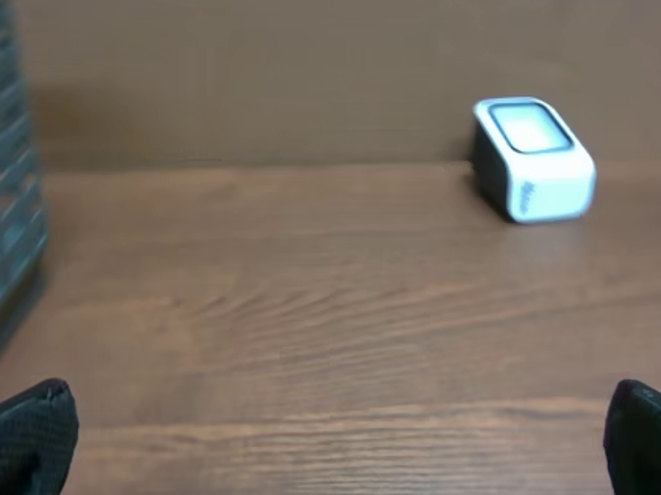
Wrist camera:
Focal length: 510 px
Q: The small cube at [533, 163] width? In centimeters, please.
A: Just about 11.4 cm.
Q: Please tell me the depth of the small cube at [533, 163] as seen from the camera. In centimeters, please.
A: 47.8 cm.
